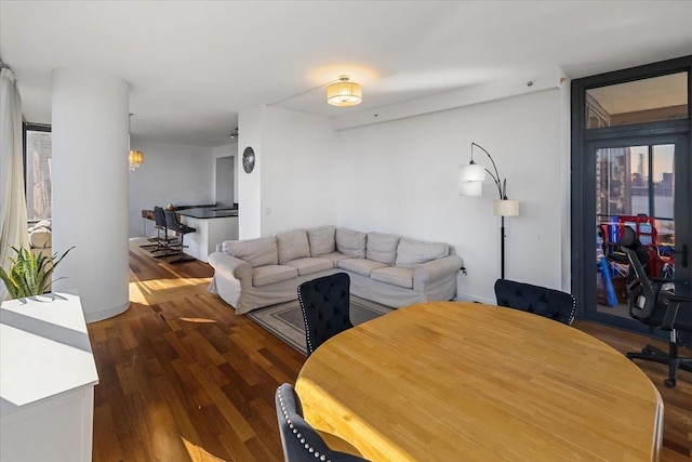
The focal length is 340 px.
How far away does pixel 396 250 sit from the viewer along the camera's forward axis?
4875 millimetres

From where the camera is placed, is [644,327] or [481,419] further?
[644,327]

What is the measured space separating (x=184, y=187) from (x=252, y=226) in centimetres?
568

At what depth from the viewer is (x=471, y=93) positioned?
162 inches

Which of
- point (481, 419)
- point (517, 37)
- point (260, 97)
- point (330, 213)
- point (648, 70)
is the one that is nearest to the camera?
point (481, 419)

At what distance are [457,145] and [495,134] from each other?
19.5 inches

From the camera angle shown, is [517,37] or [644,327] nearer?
[517,37]

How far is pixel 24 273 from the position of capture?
7.99 feet

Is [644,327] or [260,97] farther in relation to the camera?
[260,97]

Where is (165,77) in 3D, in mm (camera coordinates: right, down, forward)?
(-2004, -1710, 3783)

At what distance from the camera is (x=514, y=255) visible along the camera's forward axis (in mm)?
4074

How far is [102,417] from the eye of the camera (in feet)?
7.25

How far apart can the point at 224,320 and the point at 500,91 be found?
4.07 metres

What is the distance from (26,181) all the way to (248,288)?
18.8 feet

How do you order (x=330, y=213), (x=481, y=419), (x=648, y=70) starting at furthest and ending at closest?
1. (x=330, y=213)
2. (x=648, y=70)
3. (x=481, y=419)

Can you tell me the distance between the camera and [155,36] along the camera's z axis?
277 cm

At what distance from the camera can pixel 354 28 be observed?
2.62 m

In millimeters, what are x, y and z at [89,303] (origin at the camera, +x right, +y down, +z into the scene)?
(-2803, 791, 3709)

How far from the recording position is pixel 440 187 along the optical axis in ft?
15.4

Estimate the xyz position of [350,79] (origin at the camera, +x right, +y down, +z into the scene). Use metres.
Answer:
(0.05, -1.68, 3.76)

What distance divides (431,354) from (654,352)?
2687mm

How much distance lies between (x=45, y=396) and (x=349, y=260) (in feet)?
12.9

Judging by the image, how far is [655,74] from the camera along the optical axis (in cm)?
332
